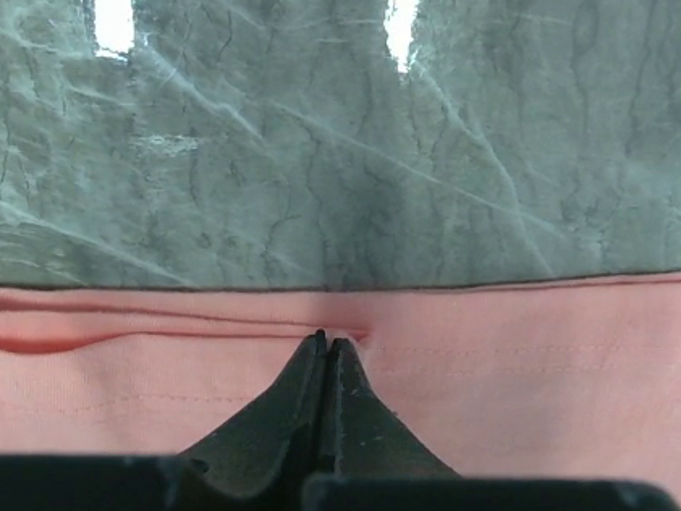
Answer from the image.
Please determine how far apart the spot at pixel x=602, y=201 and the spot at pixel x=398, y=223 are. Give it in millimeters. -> About 51 millimeters.
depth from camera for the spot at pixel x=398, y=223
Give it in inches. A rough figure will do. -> About 6 inches.
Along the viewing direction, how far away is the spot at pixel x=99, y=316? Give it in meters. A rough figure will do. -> About 0.16 meters.
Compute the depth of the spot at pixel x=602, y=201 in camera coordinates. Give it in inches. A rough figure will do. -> About 6 inches.
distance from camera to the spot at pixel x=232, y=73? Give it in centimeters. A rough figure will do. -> About 14 centimeters.
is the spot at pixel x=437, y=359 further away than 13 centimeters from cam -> Yep.
